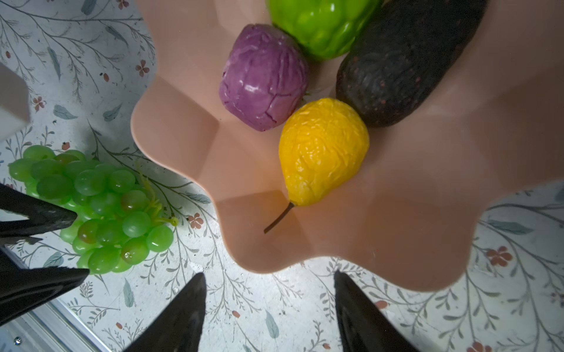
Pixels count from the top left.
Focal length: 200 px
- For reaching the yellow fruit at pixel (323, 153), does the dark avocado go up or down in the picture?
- down
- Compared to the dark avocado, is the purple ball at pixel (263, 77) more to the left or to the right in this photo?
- left
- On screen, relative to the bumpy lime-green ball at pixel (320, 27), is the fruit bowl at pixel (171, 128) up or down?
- down
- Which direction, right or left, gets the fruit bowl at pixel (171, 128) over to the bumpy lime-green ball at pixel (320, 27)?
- right
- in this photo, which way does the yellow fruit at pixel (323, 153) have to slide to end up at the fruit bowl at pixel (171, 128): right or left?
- left
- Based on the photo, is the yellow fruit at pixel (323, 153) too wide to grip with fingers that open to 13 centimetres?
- no
